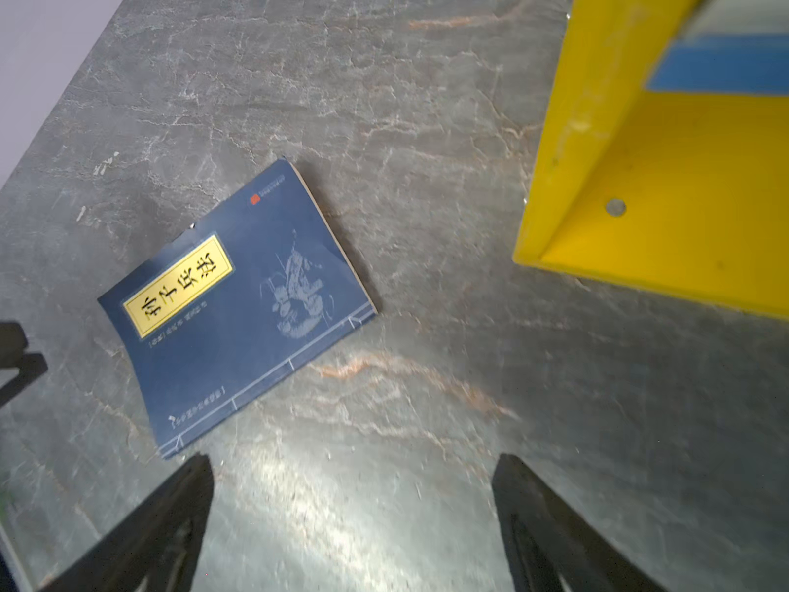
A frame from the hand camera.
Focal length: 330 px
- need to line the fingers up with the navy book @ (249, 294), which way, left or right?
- Left.
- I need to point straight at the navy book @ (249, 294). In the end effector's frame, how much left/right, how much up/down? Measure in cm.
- 7.2 cm left, 2.8 cm down.
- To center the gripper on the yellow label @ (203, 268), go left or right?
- Left.
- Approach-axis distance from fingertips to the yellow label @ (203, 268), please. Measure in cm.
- About 17.4 cm.
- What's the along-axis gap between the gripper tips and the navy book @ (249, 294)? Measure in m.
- About 0.154 m.
